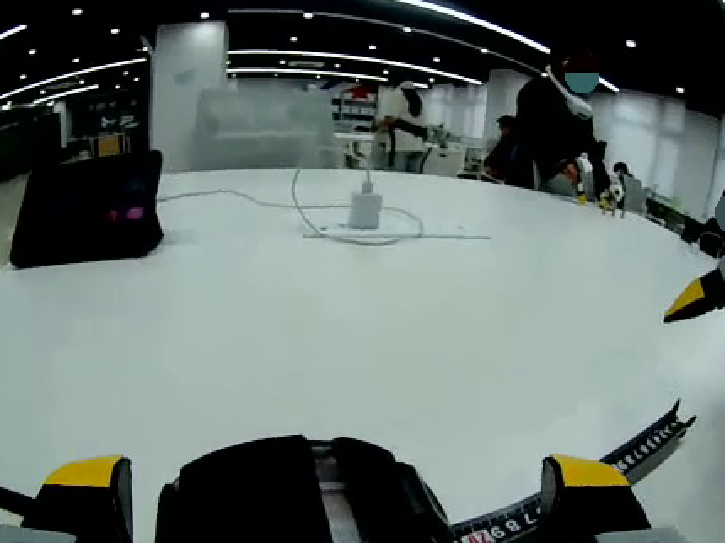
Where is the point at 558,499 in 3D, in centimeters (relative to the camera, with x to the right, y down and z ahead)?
(5.6, 6.1, 7.2)

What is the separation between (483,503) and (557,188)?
146.2 centimetres

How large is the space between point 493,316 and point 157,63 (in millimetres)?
4924

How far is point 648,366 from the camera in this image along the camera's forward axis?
10.38 inches

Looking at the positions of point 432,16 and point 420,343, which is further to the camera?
point 432,16

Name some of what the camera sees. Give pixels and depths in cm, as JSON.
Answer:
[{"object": "table", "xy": [491, 250], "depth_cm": 51.6}]

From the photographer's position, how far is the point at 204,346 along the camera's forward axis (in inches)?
9.53

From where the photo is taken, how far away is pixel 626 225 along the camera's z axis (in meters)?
1.037

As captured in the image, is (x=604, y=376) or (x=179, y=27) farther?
(x=179, y=27)

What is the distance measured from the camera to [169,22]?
3.258 metres

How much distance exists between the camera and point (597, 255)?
0.598 meters

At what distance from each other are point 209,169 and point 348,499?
112.3 centimetres

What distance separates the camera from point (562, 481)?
7.9cm

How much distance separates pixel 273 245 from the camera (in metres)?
0.442

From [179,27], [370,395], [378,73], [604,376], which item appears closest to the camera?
[370,395]

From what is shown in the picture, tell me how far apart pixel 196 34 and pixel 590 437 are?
5067 millimetres

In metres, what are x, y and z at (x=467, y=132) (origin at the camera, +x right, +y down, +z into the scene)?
(1.749, -2.319, 5.434)

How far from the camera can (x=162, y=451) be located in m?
0.153
